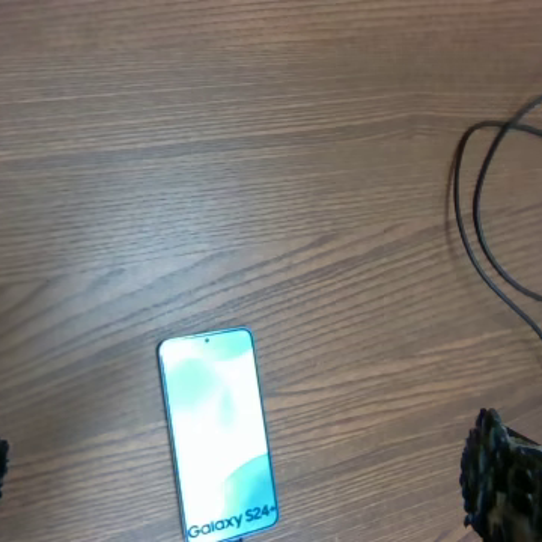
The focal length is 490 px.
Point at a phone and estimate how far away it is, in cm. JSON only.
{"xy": [207, 362], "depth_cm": 37.9}
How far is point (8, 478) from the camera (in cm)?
33.7
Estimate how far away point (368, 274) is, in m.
0.44
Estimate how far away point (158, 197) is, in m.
0.39
